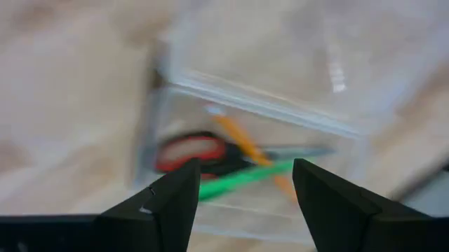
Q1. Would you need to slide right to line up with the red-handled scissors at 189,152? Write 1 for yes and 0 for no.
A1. 0

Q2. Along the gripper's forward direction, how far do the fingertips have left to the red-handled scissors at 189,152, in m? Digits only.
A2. 0.113

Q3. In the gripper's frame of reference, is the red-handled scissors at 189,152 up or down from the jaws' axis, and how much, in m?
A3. down: 0.047

